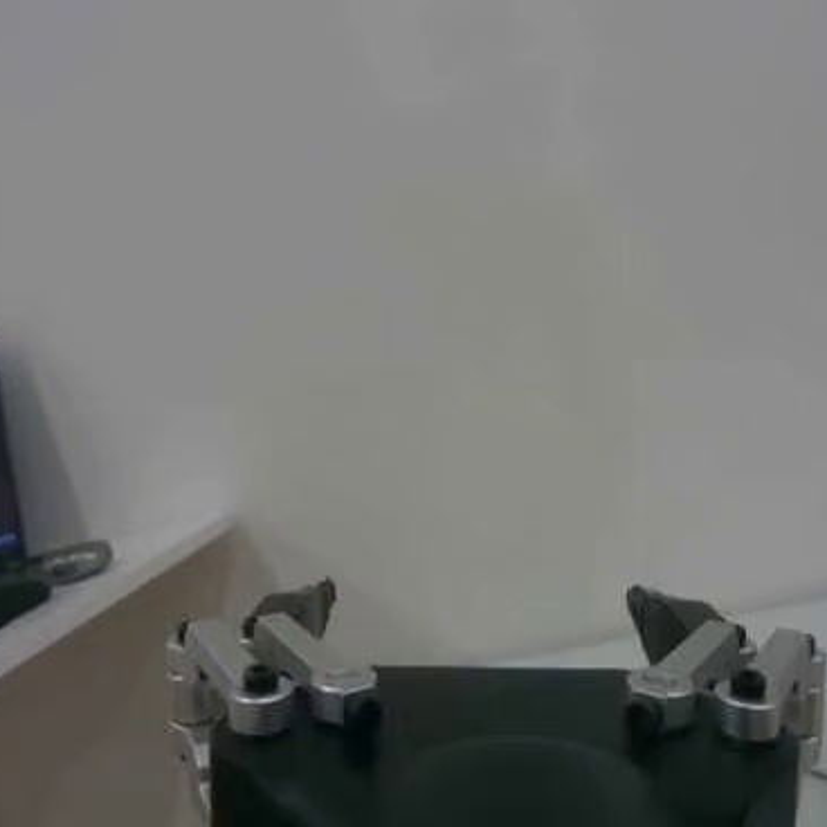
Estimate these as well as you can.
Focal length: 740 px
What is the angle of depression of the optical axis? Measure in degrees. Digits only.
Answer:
6
